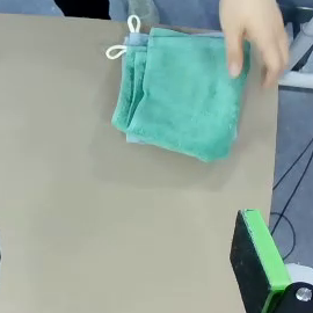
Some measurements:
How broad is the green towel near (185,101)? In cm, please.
18.5 cm.
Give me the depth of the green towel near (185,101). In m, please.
0.619 m.
